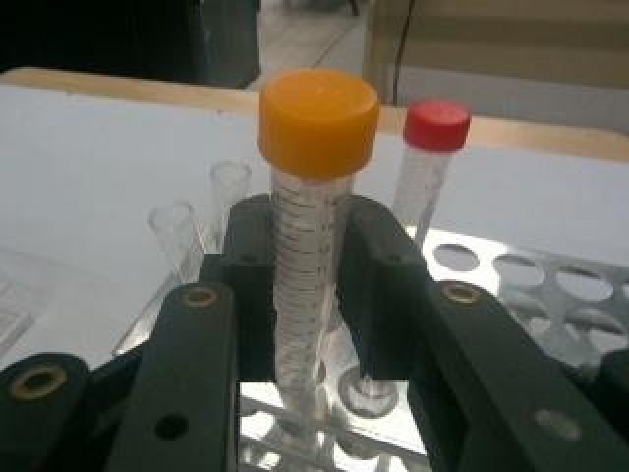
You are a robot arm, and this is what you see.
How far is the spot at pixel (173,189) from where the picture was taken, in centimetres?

About 34.2cm

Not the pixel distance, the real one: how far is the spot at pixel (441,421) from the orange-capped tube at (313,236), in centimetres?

About 3.7cm

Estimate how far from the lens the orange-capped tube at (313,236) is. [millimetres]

About 78mm

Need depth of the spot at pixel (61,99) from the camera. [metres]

About 0.471m

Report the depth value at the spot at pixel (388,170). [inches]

About 14.4in

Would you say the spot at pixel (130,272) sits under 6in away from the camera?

No

